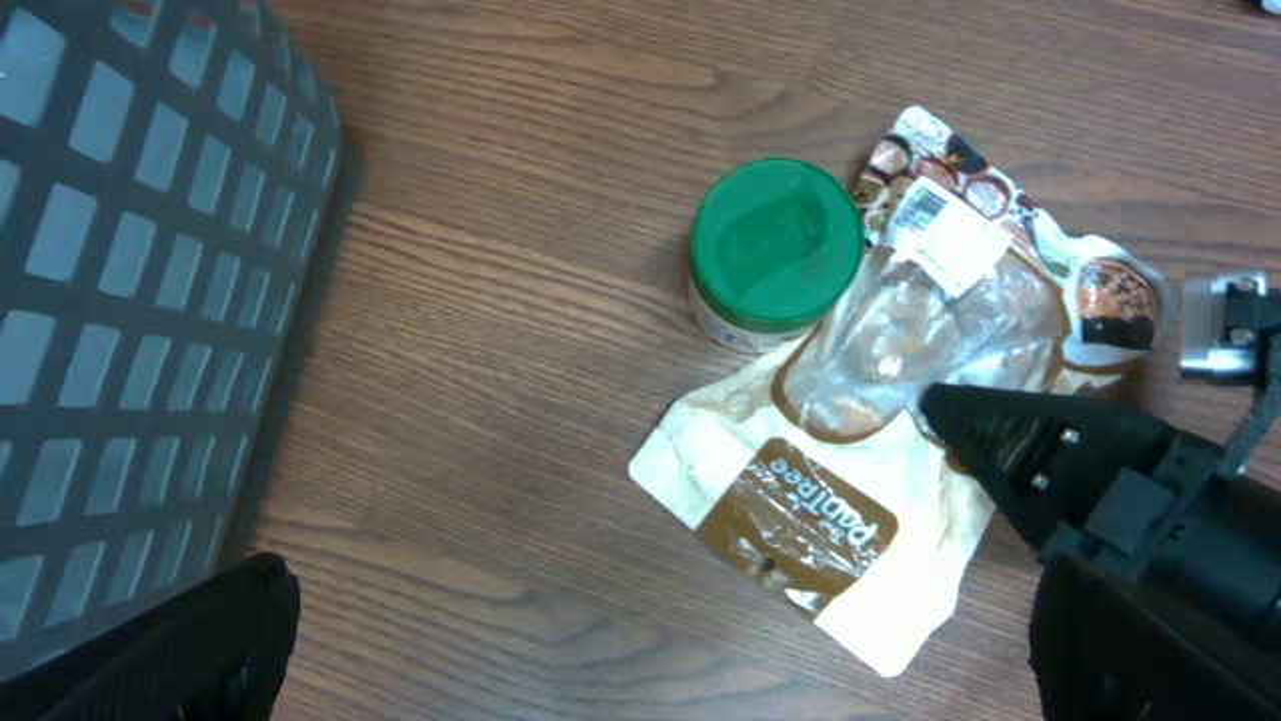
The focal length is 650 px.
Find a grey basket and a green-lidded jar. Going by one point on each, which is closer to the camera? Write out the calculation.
Grey basket: at (171, 131), depth ~ 20.7 cm
Green-lidded jar: at (775, 241), depth ~ 24.4 cm
Comparison: 20.7 < 24.4
Answer: grey basket
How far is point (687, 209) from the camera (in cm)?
33.7
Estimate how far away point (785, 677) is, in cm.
30.5
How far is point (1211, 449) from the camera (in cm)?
21.0
